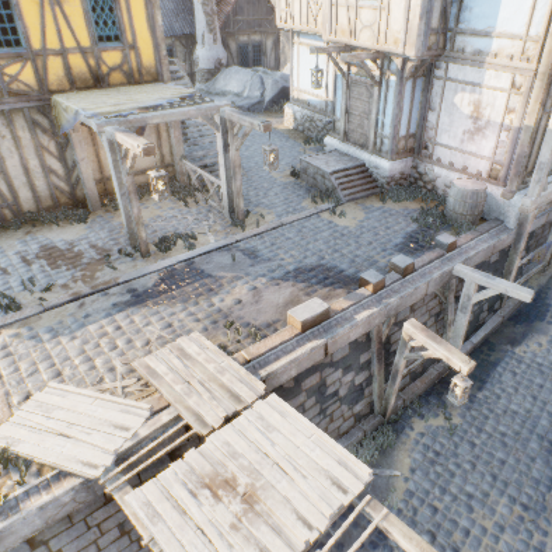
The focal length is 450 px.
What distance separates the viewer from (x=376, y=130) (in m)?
13.8

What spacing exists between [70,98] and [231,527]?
33.6ft

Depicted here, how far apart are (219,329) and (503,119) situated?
359 inches

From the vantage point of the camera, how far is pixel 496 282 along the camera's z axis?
9597mm

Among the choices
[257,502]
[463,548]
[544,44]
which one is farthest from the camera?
[544,44]

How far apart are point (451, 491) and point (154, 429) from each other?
6.46 m

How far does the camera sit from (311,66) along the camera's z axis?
713 inches

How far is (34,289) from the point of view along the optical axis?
10.1m

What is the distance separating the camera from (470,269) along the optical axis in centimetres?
1006

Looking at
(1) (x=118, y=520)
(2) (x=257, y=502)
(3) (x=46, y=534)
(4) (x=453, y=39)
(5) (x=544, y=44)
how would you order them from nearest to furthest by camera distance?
(2) (x=257, y=502) → (3) (x=46, y=534) → (1) (x=118, y=520) → (5) (x=544, y=44) → (4) (x=453, y=39)

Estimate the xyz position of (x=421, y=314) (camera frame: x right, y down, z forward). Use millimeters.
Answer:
(3551, 942, 10540)

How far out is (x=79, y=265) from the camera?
429 inches

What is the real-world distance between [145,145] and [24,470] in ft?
18.3

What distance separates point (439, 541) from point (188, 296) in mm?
6999

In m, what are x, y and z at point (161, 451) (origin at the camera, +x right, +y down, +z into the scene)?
(-1.53, 2.43, 6.33)

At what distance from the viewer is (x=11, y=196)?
487 inches

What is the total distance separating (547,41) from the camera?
383 inches

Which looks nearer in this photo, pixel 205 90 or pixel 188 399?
pixel 188 399

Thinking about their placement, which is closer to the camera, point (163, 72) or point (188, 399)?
point (188, 399)

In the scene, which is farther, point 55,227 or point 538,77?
point 55,227

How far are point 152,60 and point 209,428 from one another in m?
10.6

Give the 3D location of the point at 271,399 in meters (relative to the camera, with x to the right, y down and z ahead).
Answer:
(-0.04, 1.92, 6.95)

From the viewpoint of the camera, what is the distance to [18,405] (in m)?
7.44
